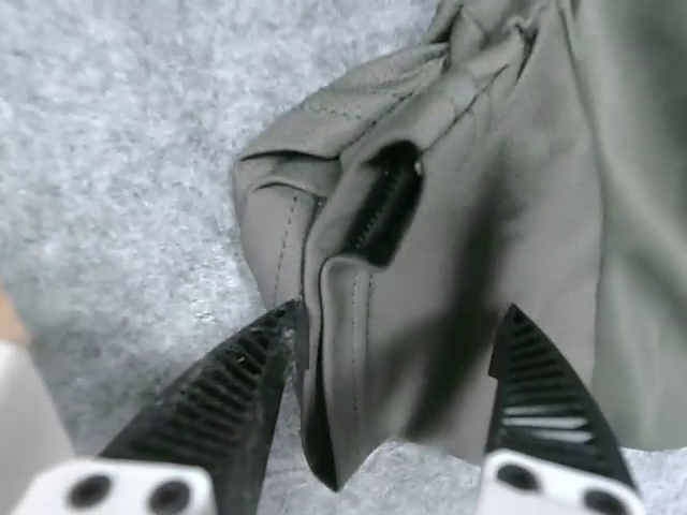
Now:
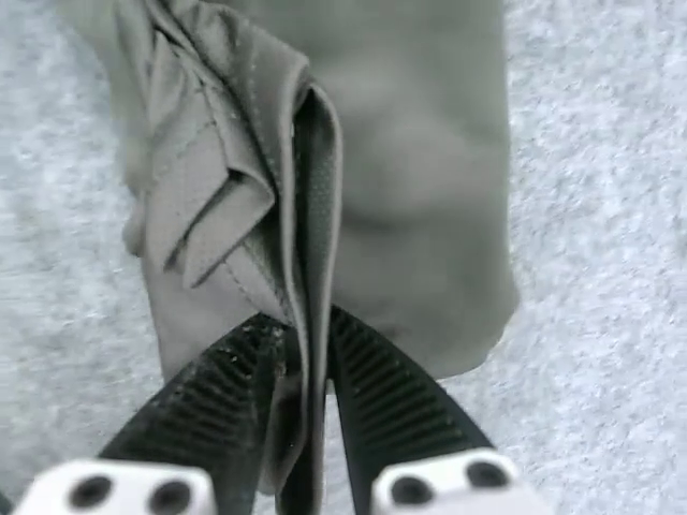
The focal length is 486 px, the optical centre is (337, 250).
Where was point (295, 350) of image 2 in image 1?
moved
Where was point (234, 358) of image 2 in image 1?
on the gripper
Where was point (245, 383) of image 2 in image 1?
on the gripper
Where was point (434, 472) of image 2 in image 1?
on the gripper
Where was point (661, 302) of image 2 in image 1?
out of view
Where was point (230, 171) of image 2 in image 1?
moved
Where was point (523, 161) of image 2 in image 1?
out of view
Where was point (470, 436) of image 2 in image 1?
on the gripper
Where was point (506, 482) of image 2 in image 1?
on the gripper
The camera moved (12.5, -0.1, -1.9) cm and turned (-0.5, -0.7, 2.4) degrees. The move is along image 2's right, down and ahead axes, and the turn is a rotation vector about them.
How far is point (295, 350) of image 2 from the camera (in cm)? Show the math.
In image 1: it moved, so can't triangulate
Depth by eye ≈ 12.4 cm
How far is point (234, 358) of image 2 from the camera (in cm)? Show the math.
In image 1: it moves with the camera, so can't triangulate
Depth by eye ≈ 10.5 cm
